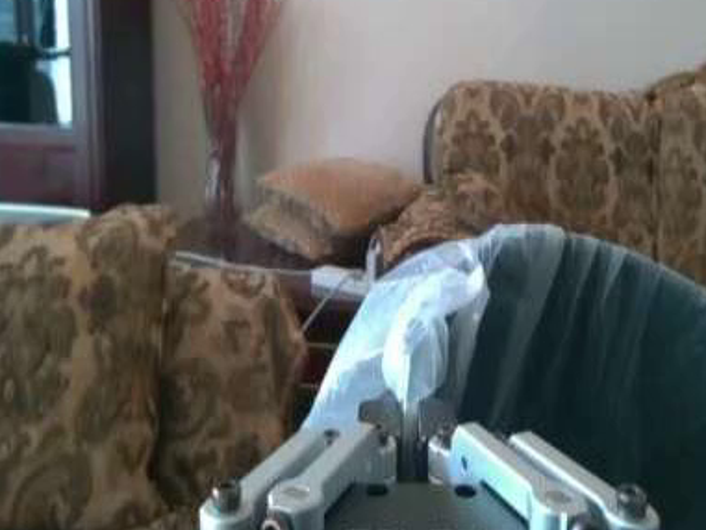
Am I right that the bag at [399, 323] is closer to the camera than the spot at [525, 301], or not? True or false?
True

Need the farther of the spot at [193, 497] and the spot at [656, 60] from the camera.
The spot at [656, 60]

Now determine: the spot at [686, 30] or the spot at [239, 510], which is farther from the camera?
The spot at [686, 30]

How much distance separates the camera from the spot at [284, 291], in centimeters? Round it. Write numbers in words.
One hundred sixteen centimetres

The spot at [656, 60] and the bag at [399, 323]: distance, in centimeters? Round it. Write numbers in words.
Two hundred thirty-six centimetres

Estimate the camera's range to the spot at [345, 486]. (in centimeters) Round it. Write numbers in words.
Seventeen centimetres

